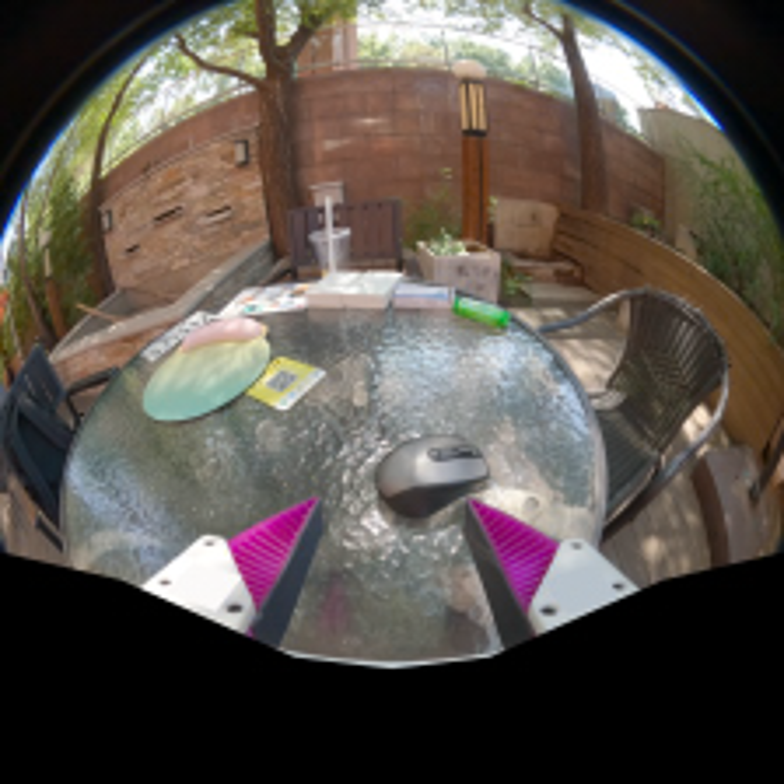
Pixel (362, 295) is 2.5 cm above the table.
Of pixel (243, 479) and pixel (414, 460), pixel (243, 479) is lower.
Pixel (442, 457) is 3.3 cm above the table.
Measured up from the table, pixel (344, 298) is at 1.9 cm.
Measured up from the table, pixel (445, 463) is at 3.2 cm.
